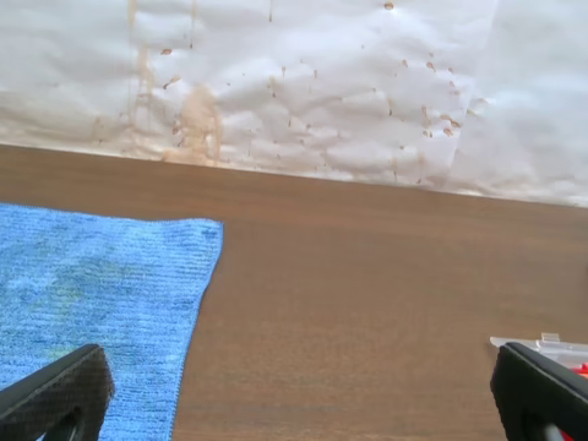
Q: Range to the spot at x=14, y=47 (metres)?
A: Approximately 0.535 metres.
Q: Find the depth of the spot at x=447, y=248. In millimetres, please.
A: Approximately 488 millimetres.
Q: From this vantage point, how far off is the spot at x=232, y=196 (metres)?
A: Approximately 0.536 metres.
